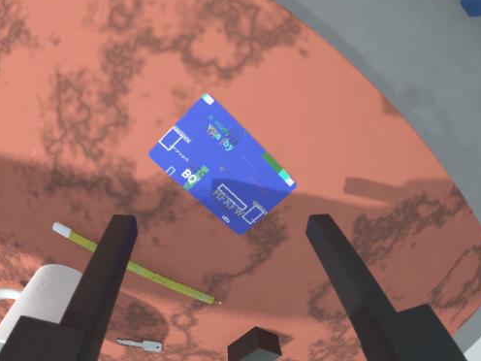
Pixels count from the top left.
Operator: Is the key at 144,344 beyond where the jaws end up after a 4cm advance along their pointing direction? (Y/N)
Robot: Y
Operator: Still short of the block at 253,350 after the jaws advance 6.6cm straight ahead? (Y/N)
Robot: N
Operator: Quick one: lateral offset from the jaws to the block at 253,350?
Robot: right by 4cm
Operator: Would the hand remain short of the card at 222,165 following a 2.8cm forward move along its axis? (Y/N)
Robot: Y
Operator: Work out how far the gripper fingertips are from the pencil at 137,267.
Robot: 11cm
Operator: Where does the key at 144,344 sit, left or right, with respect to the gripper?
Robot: left
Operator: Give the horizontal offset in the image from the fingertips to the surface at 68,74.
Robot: left by 9cm
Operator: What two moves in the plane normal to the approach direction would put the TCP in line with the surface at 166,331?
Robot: left by 4cm, down by 16cm
